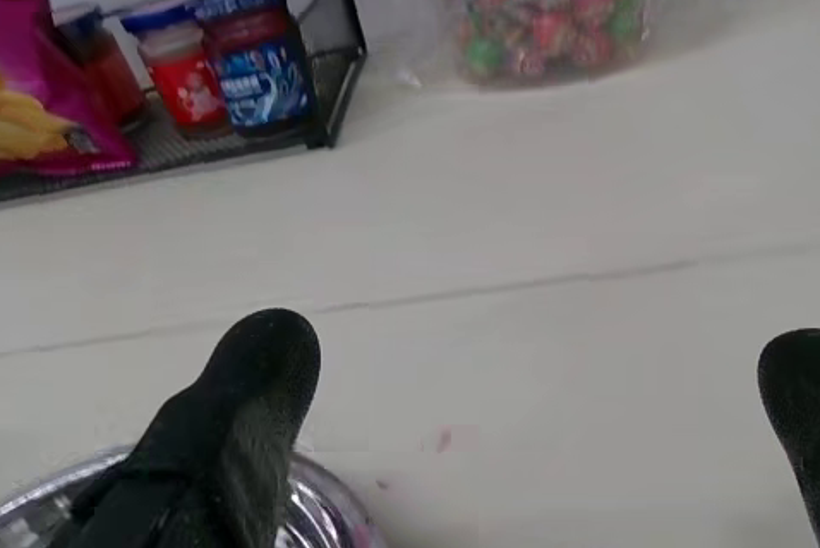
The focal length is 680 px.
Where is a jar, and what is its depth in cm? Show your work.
Pixel: (244, 18)
Edge pixels: (216, 72), (294, 46)
Size in pixels = sqrt((294 - 216)^2 + (72 - 46)^2) = 82 px
True size: about 4.9 cm
Depth = focal length * true size / size in pixels = 680 * 4.9 / 82 = 40.6 cm
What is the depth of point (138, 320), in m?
0.296
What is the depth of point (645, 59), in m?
0.435
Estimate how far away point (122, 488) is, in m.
0.066
